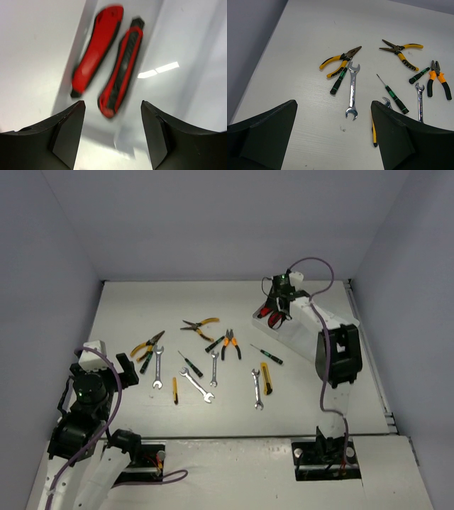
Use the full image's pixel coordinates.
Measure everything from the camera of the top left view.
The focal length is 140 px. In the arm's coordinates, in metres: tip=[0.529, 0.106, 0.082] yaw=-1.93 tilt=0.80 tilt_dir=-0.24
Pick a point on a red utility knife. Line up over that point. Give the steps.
Red utility knife: at (96, 53)
Going straight down, the gripper lands at: (117, 96)
Offset right in the image ≈ -0.030 m
Offset up in the image ≈ 0.062 m
Image right, in the arm's axes = (cos(yaw), sin(yaw)) = (cos(-1.93), sin(-1.93)) = (-0.352, -0.936)
Image up, in the arm's axes = (-sin(yaw), cos(yaw)) = (0.936, -0.352)
Move = offset right · image right + offset up · image up = -0.030 · (-0.352, -0.936) + 0.062 · (0.936, -0.352) = (0.069, 0.006) m
Target = tip + move = (0.529, 0.106) + (0.069, 0.006) = (0.598, 0.112) m
Distance to move = √(0.069² + 0.006²) = 0.069 m
Lined up already (within 0.02 m)? 0.069 ≥ 0.02, so no
